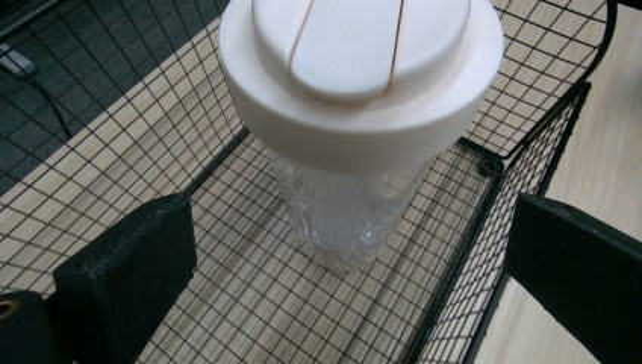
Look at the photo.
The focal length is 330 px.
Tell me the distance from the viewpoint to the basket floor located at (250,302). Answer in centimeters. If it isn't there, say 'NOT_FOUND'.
23.4 centimeters

